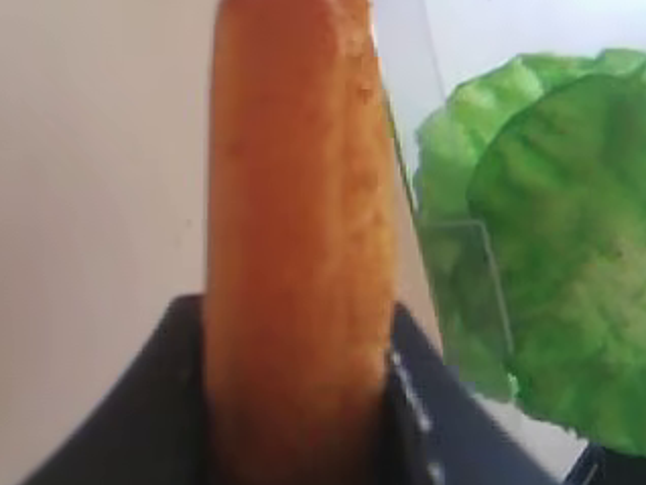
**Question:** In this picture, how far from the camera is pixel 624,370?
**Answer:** Around 292 millimeters.

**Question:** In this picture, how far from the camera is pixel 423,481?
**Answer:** Around 81 millimeters.

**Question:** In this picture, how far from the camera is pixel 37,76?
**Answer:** Around 187 millimeters.

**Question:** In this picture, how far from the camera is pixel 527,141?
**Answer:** Around 272 millimeters.

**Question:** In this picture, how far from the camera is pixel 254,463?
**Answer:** Around 90 millimeters.

